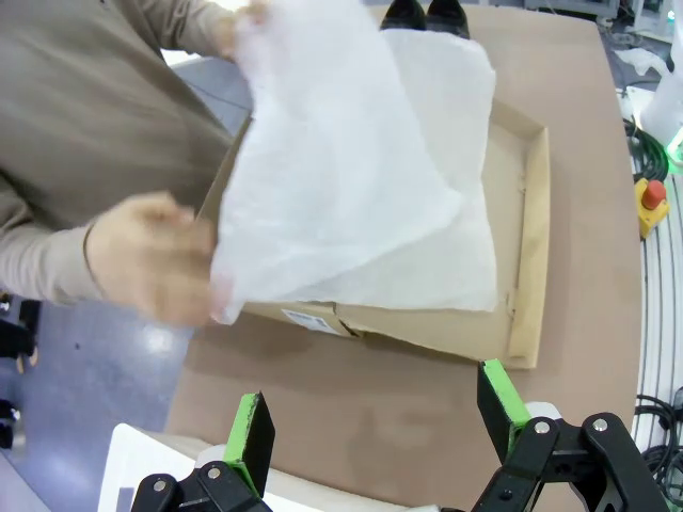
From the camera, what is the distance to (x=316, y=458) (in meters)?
0.425

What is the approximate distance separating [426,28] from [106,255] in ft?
1.915

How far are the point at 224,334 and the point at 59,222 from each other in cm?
31.1

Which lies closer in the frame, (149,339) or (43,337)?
(149,339)

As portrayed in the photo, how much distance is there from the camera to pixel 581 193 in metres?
0.467

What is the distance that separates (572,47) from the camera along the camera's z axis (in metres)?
0.575

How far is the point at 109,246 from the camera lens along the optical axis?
29.3cm

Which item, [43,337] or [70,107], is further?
[43,337]

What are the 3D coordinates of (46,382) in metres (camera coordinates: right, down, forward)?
(-1.876, 0.766, 1.867)

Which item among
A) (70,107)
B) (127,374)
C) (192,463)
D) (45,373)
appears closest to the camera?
(192,463)

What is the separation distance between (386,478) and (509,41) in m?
0.759

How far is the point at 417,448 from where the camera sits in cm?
40.2

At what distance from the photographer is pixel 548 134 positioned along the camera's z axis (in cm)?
51.5

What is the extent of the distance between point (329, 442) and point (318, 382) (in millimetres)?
76

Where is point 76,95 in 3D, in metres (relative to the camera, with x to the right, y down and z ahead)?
(-0.355, -0.222, 0.398)

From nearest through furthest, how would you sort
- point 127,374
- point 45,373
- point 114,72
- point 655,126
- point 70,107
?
point 70,107 → point 114,72 → point 655,126 → point 127,374 → point 45,373

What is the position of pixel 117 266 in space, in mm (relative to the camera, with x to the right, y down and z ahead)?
(-192, 4, 295)

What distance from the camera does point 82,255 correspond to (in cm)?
30.1

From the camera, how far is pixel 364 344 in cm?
46.8

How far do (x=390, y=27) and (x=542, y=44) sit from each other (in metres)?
0.307

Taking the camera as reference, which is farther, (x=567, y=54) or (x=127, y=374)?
(x=127, y=374)

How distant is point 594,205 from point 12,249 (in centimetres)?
76.0

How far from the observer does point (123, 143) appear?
1.576 ft
